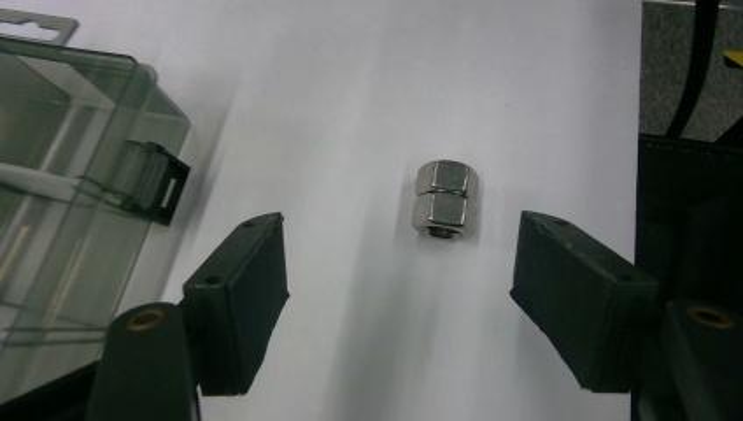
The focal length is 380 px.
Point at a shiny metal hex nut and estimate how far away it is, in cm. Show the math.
Location: (449, 178)
Opposite edges: (418, 177), (477, 180)
Apparent size = sqrt((477 - 418)**2 + (180 - 177)**2) = 59 px
Actual size ~ 2.2 cm
Distance from the camera = focal length * actual size / apparent size = 380 * 2.2 / 59 = 14.2 cm
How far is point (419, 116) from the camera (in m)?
0.169
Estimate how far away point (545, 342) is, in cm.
13.8
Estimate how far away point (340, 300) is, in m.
0.147
